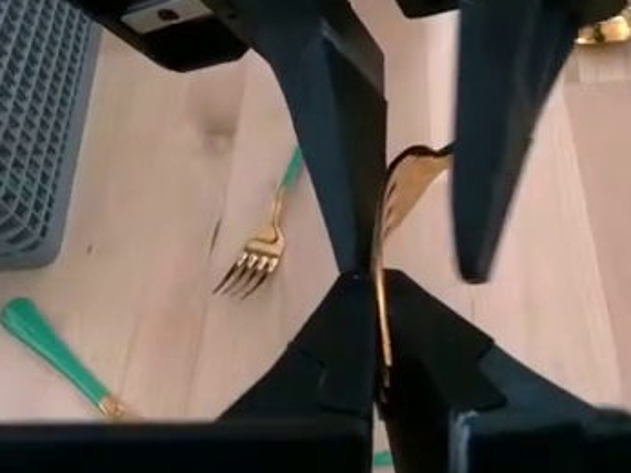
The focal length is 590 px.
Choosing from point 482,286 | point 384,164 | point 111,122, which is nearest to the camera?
point 384,164

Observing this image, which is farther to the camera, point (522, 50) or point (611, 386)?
point (611, 386)

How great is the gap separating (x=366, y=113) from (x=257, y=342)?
251mm

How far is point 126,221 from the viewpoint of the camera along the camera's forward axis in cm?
41.8

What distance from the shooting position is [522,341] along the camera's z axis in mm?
339

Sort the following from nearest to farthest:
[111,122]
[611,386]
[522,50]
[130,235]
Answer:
[522,50]
[611,386]
[130,235]
[111,122]

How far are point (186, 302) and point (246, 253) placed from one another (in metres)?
0.049

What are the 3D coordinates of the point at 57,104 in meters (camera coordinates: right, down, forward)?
(-0.187, -0.096, 0.424)

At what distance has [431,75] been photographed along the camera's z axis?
0.443m

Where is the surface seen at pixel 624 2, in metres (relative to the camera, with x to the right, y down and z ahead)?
(0.074, -0.056, 0.138)

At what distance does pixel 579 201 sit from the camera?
14.87 inches

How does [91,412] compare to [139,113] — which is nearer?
[91,412]

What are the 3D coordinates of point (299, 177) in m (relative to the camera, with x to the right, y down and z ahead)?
(-0.012, -0.042, 0.417)

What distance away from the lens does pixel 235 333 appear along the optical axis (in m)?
0.366

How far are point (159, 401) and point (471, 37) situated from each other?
0.300 metres

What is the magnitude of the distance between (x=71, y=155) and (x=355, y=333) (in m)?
0.416

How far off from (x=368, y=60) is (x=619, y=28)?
0.376 metres

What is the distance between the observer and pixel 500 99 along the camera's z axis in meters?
0.111

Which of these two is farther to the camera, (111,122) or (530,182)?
(111,122)

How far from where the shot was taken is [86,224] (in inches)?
16.58

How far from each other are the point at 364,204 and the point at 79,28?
1.439 ft

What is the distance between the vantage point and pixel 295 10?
0.425 ft

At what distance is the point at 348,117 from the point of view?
4.98 inches
